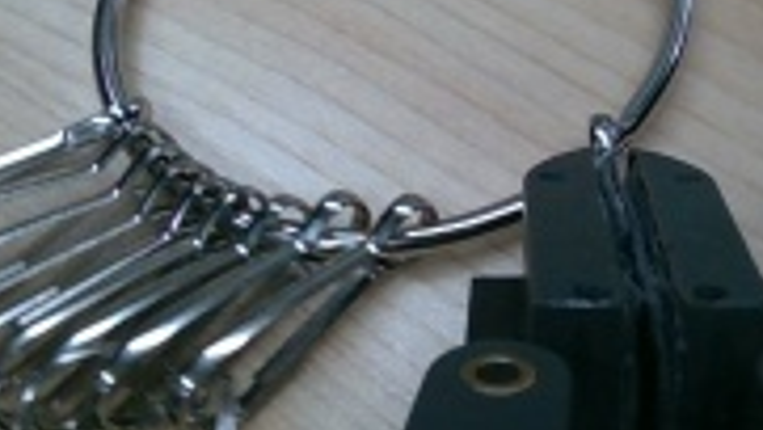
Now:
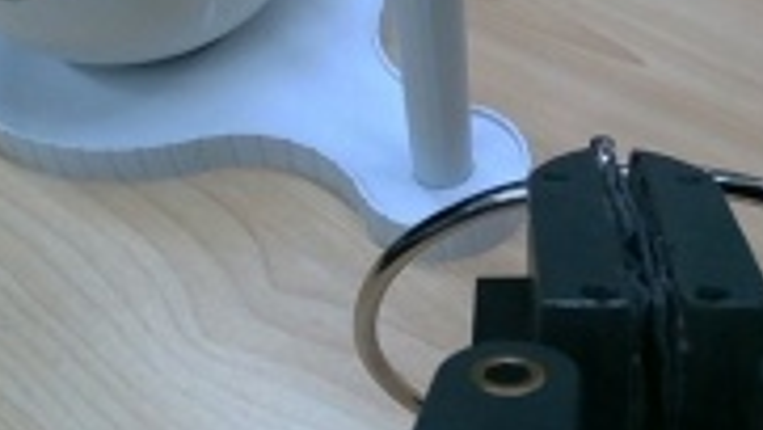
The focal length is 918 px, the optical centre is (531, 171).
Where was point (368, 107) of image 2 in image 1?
out of view
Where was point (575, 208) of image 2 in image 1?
on the gripper
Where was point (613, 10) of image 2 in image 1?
out of view
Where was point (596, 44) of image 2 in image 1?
out of view
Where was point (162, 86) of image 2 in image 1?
out of view
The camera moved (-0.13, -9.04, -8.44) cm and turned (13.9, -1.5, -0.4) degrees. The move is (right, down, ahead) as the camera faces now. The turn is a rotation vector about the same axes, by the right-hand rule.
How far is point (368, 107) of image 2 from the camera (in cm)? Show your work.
Same point in image 1: out of view, so can't triangulate
Depth by eye ~ 32.2 cm
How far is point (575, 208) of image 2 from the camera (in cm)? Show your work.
Same point in image 1: it moves with the camera, so can't triangulate
Depth by eye ~ 9.8 cm
